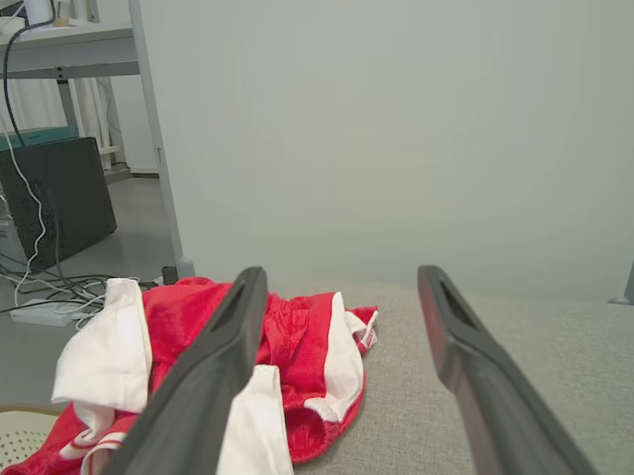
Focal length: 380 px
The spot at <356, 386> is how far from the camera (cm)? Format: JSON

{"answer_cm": 30}

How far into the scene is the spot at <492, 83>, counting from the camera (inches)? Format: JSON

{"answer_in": 24}

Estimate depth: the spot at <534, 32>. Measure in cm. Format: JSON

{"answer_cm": 57}

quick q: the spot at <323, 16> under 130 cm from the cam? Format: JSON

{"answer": true}

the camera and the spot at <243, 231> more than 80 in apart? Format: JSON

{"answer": false}

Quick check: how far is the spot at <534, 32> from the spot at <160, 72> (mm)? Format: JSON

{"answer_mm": 711}

